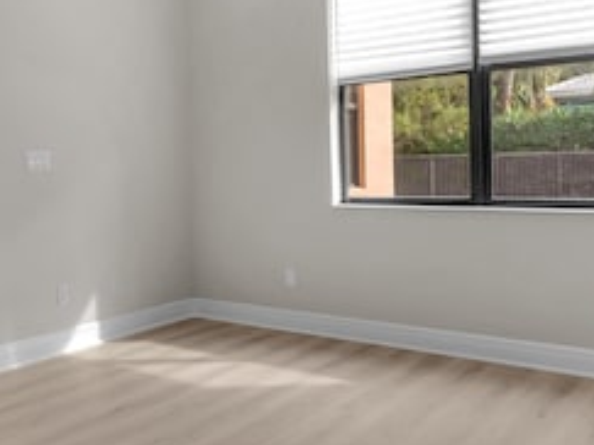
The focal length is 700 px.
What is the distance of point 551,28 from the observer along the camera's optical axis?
155 inches

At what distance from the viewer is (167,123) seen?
5348mm

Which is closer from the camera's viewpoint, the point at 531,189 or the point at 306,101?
the point at 531,189

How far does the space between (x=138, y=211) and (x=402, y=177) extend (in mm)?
1935

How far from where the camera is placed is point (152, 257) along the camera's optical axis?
5277 mm

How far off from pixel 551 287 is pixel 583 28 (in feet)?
4.71

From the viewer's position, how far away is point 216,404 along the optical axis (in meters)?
3.64

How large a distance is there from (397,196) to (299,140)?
2.65 ft

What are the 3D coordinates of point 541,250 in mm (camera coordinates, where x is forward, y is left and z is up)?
(4028, -1370, -147)

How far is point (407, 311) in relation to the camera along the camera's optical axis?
4573mm

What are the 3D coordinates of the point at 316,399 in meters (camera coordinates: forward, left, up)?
(3.69, -0.10, -0.90)

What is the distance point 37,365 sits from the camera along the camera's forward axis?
4346mm

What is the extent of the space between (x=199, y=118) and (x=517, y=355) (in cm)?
291

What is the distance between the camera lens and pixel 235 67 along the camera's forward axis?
5212 mm

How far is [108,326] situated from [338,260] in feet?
5.48

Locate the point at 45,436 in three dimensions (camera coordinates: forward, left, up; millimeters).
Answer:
(3245, 1156, -970)

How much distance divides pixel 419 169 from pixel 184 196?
193cm

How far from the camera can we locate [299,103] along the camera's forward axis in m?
4.92

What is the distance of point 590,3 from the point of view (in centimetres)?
380

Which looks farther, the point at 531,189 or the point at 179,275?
the point at 179,275

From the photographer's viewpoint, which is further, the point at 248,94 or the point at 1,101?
the point at 248,94
